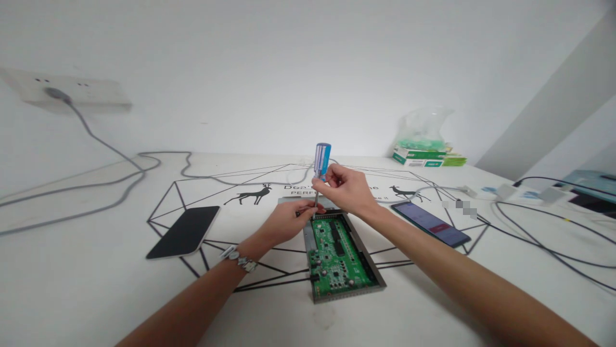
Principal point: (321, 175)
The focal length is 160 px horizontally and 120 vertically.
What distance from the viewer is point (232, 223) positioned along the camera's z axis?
0.34 meters

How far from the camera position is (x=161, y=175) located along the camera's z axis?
0.54 m

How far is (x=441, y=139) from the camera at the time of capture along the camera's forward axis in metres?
0.72

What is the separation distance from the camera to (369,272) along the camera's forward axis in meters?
0.24

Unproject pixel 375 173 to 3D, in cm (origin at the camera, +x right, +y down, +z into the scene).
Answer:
(23.0, -1.1, 66.6)

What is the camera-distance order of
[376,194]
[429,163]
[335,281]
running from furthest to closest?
[429,163], [376,194], [335,281]

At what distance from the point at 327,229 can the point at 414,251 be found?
0.554 feet

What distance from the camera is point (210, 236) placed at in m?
0.31

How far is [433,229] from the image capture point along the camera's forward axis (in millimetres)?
352

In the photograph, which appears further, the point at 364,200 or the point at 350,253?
the point at 350,253

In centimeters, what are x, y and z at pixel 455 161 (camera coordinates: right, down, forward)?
(66.3, -9.5, 77.3)

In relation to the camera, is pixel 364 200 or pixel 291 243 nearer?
pixel 364 200

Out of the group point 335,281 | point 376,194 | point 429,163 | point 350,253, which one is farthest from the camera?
point 429,163

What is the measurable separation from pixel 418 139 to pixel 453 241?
646 millimetres

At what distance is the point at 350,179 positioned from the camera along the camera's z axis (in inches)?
9.52

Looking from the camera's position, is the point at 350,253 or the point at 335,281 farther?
the point at 350,253

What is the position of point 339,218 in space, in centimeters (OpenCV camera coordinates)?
(4.2, 13.2, 36.6)

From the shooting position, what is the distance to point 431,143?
0.72 meters

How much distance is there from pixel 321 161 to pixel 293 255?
0.23 meters

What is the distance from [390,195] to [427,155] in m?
0.42

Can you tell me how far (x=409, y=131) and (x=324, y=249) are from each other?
2.659ft

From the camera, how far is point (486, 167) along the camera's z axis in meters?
0.85

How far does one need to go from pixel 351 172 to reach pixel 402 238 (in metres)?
0.14
